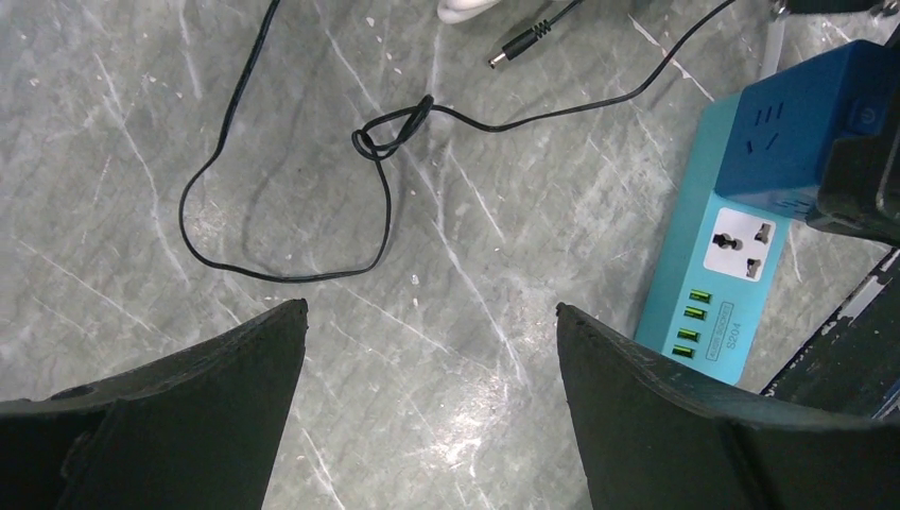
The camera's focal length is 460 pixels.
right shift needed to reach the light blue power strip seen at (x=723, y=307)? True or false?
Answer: true
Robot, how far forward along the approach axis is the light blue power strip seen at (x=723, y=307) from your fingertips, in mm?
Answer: 55 mm from the fingertips.
